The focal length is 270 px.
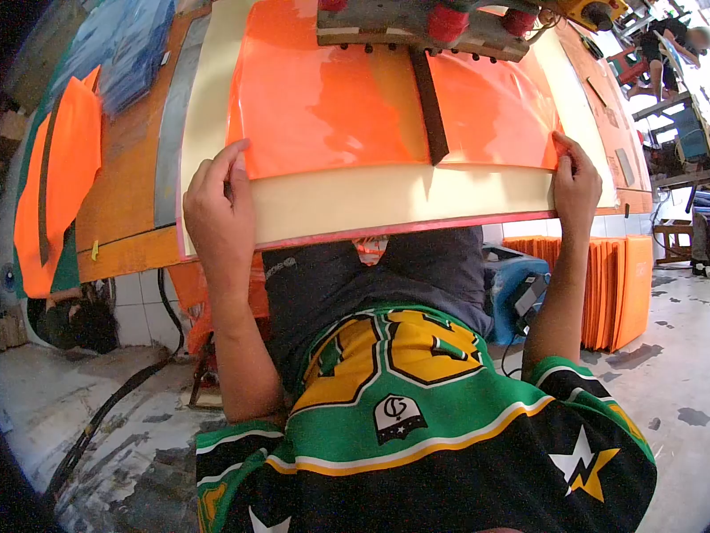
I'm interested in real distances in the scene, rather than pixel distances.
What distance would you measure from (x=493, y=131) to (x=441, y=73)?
0.112 m

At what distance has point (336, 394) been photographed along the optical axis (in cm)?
28.5

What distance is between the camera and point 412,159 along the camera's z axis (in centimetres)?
29.5

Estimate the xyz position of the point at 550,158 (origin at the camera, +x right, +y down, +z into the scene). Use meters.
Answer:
(0.288, -0.161, 0.307)

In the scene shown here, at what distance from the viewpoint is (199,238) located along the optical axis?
25.0cm

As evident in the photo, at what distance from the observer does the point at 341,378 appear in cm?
31.0

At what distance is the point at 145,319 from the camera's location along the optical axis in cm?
115.9

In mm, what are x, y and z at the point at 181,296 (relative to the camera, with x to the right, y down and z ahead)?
(-793, 138, 1055)

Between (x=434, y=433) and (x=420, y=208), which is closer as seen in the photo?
(x=434, y=433)

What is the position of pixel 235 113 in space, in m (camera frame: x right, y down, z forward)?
(-0.149, -0.180, 0.267)

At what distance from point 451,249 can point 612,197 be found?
0.346 meters

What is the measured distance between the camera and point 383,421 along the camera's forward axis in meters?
0.233

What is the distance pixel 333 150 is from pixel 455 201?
0.154 m

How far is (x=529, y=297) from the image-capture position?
2.030ft

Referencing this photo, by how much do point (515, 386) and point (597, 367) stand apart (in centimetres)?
62.0

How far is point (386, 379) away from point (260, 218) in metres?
0.231

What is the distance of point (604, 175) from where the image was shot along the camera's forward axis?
31.9 centimetres

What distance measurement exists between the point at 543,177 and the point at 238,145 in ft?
1.322

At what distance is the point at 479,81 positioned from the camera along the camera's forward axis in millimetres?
297
